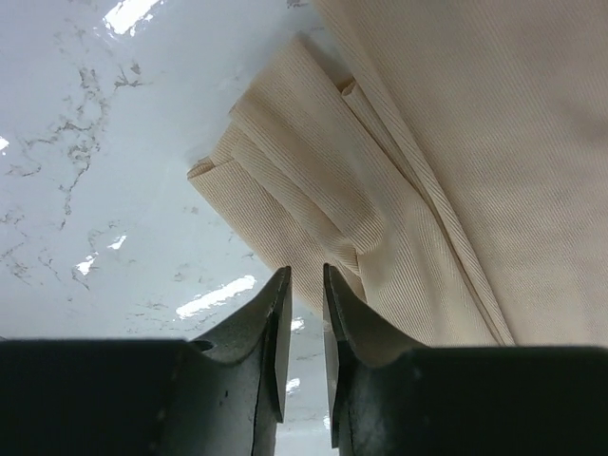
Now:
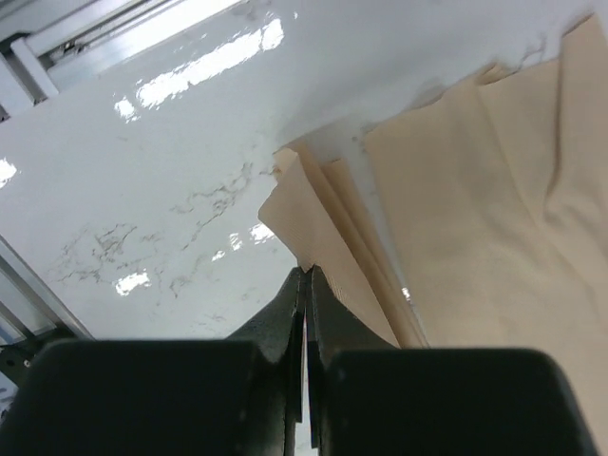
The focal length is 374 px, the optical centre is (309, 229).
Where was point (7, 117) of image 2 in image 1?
out of view
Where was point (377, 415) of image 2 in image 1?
on the gripper
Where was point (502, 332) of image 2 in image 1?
[573, 276]
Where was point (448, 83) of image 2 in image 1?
out of view
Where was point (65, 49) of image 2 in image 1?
out of view
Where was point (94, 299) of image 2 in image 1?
out of view
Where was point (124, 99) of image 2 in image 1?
out of view
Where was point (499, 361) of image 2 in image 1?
on the gripper
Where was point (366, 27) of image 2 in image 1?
out of view
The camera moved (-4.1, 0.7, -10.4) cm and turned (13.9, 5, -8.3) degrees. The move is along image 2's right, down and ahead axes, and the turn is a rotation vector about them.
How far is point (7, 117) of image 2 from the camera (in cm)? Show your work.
Match in image 1: out of view, so can't triangulate
Depth ≈ 22.9 cm
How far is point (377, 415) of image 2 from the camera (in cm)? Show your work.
Match in image 1: it moves with the camera, so can't triangulate
Depth ≈ 3.0 cm
